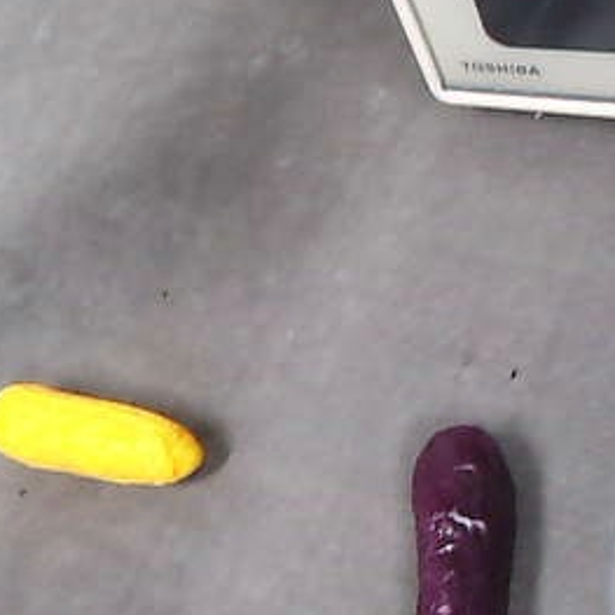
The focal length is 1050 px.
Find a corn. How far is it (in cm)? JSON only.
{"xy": [90, 436], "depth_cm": 53.8}
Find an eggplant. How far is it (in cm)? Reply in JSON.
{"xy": [459, 585], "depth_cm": 43.1}
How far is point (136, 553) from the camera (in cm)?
54.2
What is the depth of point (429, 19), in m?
0.51
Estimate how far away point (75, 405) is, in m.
0.55
